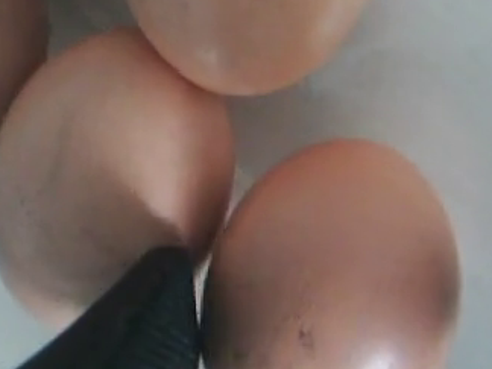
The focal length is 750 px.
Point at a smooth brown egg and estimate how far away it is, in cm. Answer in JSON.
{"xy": [113, 161], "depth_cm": 11.3}
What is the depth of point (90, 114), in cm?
11.5
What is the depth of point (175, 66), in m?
0.116
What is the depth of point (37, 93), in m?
0.120
